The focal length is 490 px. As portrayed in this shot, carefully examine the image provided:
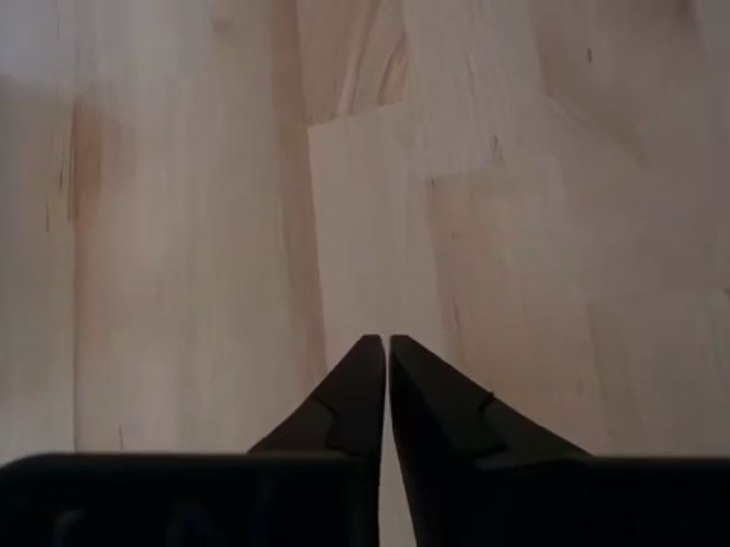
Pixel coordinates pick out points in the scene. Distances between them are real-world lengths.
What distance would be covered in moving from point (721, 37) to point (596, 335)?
10.1cm

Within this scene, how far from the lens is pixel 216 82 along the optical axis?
0.227 m

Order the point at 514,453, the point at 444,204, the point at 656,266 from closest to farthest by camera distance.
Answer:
the point at 514,453
the point at 656,266
the point at 444,204

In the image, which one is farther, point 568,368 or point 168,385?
point 168,385

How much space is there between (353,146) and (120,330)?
0.138m

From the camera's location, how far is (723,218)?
0.493ft

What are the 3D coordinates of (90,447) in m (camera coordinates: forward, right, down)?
(0.223, -0.128, 0.081)

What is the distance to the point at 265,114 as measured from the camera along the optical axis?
0.704 feet

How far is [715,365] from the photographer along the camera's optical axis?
0.478ft

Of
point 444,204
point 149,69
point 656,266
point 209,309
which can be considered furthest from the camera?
point 149,69

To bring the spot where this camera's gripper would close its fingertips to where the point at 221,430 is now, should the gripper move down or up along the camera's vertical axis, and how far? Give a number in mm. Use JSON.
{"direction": "down", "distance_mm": 45}

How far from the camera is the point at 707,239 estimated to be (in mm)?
151

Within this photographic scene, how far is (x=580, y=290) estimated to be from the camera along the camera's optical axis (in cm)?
16.1

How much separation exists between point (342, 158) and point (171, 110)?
0.098 metres

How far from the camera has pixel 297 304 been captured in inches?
7.72

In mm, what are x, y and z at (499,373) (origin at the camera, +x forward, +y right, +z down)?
(166, 45, 33)

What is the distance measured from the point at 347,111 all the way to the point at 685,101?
0.384ft

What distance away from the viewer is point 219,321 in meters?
0.208

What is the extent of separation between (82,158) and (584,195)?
24.0 centimetres

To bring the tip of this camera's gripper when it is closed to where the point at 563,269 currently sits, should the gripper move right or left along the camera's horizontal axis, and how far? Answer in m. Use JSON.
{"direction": "right", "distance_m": 0.059}

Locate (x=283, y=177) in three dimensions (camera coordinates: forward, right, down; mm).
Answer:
(207, -34, -41)

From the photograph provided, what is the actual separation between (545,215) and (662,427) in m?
0.074

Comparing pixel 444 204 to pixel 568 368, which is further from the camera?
pixel 444 204

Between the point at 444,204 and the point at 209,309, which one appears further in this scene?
the point at 209,309

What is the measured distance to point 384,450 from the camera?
0.175 meters

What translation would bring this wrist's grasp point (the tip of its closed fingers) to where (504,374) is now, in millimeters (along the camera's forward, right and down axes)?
(56, 40, 14)

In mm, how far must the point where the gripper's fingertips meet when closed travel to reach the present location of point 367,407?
39
